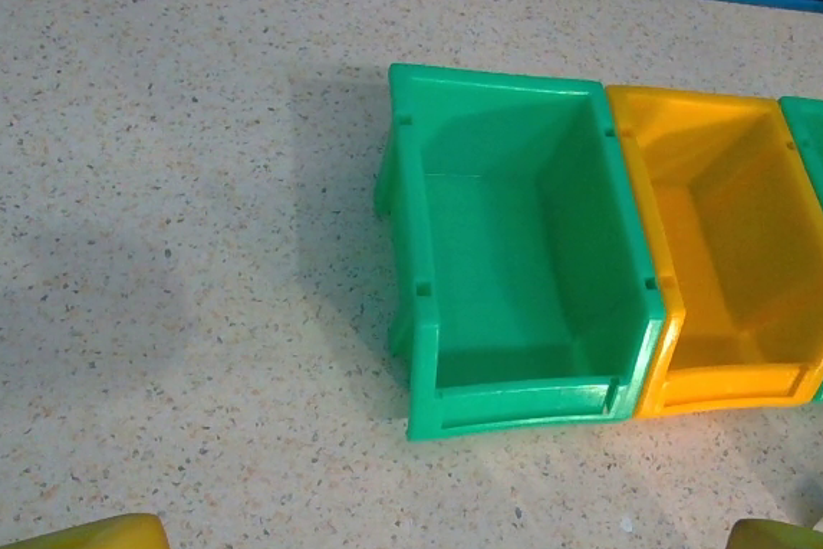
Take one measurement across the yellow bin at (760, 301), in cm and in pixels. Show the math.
Actual size: about 18.3 cm
Edge pixels: (724, 95), (752, 406)
Size in pixels = sqrt((752 - 724)^2 + (406 - 95)^2) = 312 px
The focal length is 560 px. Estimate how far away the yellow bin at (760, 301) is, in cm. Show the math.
Depth = focal length * actual size / size in pixels = 560 * 18.3 / 312 = 32.8 cm
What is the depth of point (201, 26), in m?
0.357
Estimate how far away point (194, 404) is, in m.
0.277
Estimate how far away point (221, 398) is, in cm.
28.1
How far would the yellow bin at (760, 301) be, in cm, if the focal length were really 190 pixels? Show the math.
Depth = focal length * actual size / size in pixels = 190 * 18.3 / 312 = 11.1 cm
